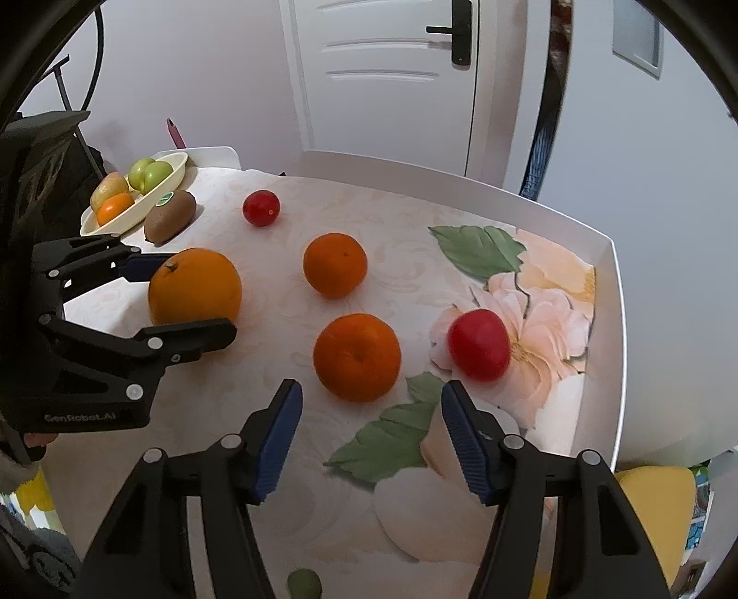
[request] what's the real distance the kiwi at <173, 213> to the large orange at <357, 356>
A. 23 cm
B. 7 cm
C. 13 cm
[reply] A
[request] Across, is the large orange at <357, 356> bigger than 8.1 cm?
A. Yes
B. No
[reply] B
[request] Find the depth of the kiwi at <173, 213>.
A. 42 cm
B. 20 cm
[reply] B
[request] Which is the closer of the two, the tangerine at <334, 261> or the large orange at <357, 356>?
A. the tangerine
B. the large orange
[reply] B
